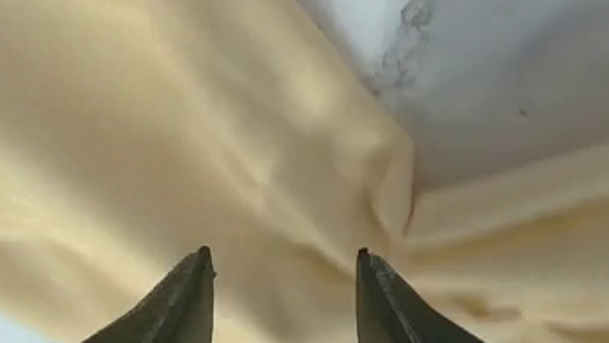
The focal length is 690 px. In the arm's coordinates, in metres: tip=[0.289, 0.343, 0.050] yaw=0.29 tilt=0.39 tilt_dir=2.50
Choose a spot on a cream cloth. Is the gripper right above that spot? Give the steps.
Cream cloth: pixel (15, 46)
Where the gripper would land: (308, 203)
Offset right in the picture ~ -0.073 m
Offset up in the picture ~ 0.035 m
Picture right, in the arm's axes = (cos(yaw), sin(yaw)) = (cos(0.29), sin(0.29)) = (0.958, 0.286)
Picture up, in the arm's axes = (-sin(yaw), cos(yaw)) = (-0.286, 0.958)
Move = offset right * picture right + offset up * picture up = -0.073 * (0.958, 0.286) + 0.035 * (-0.286, 0.958) = (-0.080, 0.013) m
Goal = tip + move = (0.289, 0.343) + (-0.080, 0.013) = (0.209, 0.356) m
Length of the move = sqrt((-0.080)**2 + 0.013**2) = 0.081 m
Lined up (within 0.02 m)? 0.081 >= 0.02, so no
